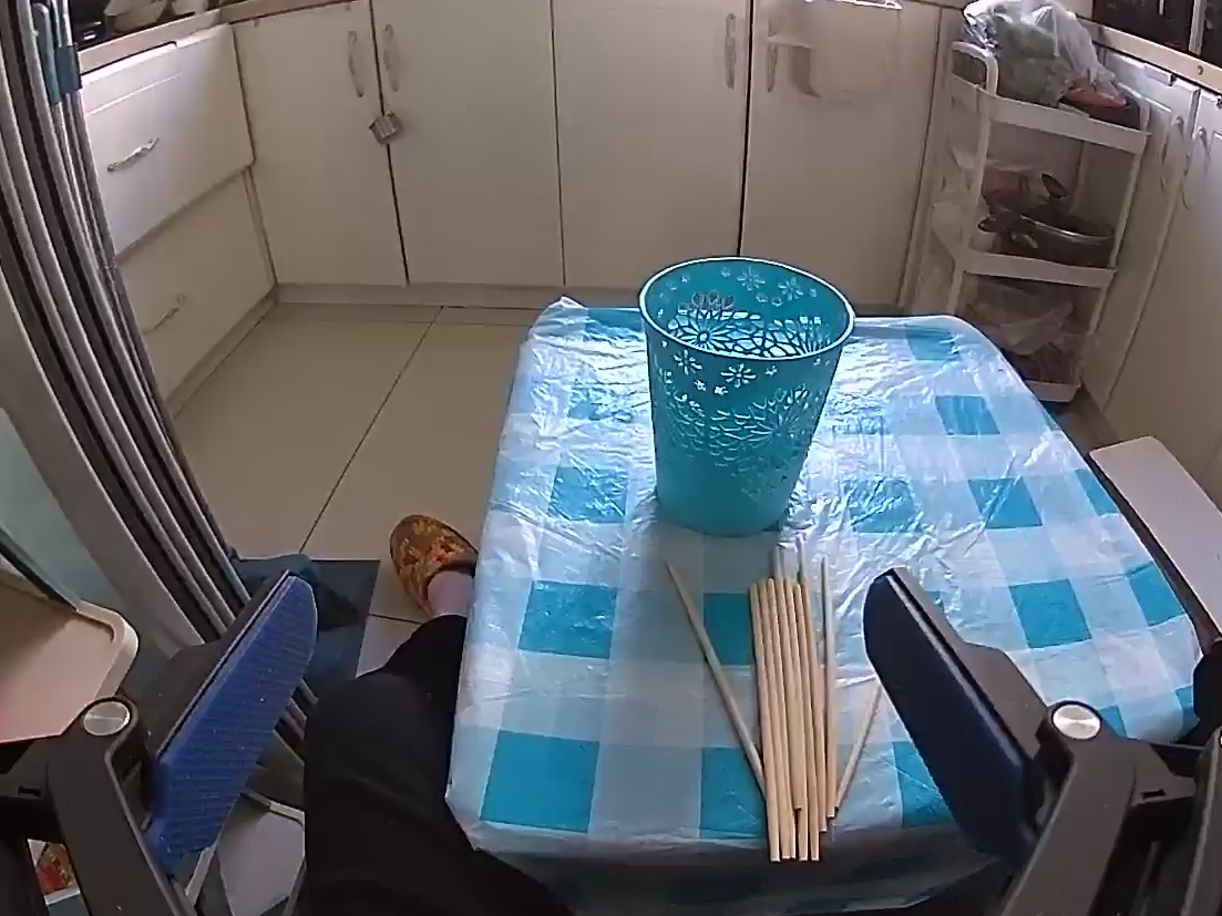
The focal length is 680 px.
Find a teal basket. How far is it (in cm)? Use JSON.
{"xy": [716, 440], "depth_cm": 41.3}
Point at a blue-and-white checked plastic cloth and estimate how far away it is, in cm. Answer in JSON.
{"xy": [599, 770], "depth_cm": 32.4}
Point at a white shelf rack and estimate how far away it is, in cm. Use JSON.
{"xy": [981, 110], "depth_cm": 91.8}
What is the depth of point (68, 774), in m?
0.052
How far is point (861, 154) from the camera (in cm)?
121.5
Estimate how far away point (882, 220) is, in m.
1.289
